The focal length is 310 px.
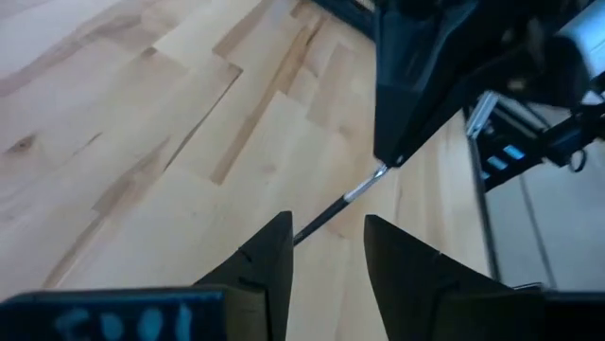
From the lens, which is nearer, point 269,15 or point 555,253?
point 269,15

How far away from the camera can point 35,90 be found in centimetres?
23.1

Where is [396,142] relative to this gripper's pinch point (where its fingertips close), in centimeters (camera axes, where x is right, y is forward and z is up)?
(3.2, 3.1, 3.3)

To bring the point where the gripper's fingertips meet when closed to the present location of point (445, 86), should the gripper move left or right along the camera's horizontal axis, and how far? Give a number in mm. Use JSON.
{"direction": "right", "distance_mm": 53}

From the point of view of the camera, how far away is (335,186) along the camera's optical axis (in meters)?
0.32

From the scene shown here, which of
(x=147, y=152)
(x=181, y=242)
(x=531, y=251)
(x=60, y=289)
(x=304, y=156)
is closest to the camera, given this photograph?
(x=60, y=289)

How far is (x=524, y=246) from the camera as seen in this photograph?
2.15 m

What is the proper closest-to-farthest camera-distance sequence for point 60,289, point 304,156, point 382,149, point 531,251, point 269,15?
point 382,149 → point 60,289 → point 304,156 → point 269,15 → point 531,251

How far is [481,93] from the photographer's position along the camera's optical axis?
14.4 cm

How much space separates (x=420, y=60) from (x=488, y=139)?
0.64m

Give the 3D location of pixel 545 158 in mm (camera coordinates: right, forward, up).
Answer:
(525, 661, 32)

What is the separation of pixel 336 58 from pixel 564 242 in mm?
2931

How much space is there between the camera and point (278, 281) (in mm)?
74

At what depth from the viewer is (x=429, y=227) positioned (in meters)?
0.36

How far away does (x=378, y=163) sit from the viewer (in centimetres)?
37.8

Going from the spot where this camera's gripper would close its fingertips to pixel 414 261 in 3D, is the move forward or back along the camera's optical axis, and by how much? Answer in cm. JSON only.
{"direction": "back", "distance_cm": 3.8}

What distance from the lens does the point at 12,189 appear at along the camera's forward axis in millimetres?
190

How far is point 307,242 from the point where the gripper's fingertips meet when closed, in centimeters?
16.5

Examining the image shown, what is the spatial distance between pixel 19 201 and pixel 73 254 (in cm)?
4.8

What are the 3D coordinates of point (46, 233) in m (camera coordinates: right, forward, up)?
(-0.159, 0.186, -0.037)

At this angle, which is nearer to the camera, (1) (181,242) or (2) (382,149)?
(2) (382,149)

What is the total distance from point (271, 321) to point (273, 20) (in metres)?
0.46

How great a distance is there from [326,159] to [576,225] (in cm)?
336.7

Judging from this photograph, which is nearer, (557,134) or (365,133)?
(365,133)

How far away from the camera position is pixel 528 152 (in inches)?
25.91

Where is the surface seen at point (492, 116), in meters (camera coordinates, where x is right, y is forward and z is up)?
(0.392, 0.634, 0.118)
